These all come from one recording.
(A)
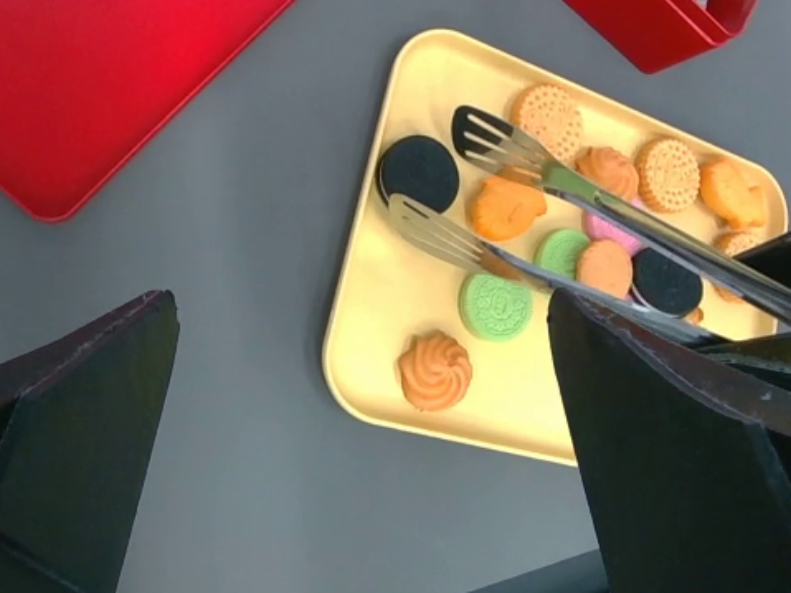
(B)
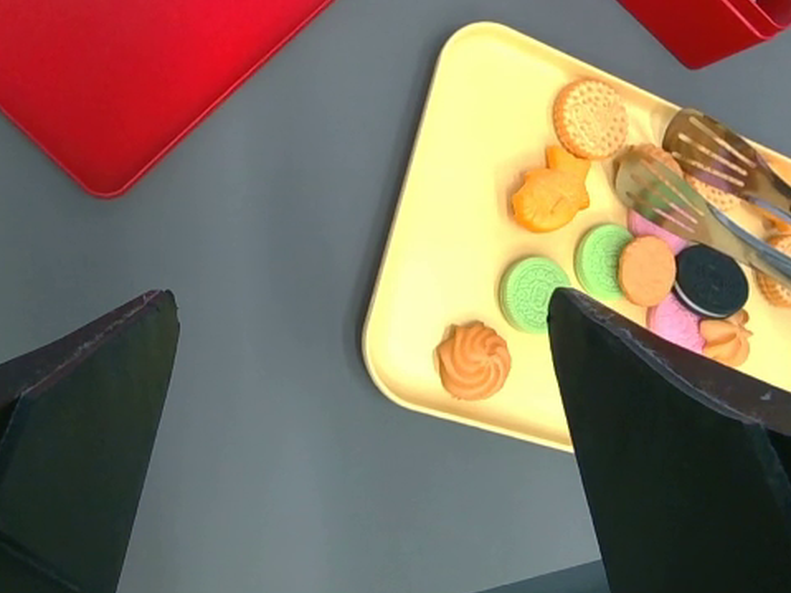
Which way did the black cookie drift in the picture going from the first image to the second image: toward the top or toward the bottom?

Toward the bottom

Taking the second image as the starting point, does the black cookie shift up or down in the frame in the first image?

Up

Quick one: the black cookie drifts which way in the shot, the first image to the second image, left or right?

Right

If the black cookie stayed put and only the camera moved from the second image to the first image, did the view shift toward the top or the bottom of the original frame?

The bottom

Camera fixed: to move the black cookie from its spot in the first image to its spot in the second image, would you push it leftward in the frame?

No

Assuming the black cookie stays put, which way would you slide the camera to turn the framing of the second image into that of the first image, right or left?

Right

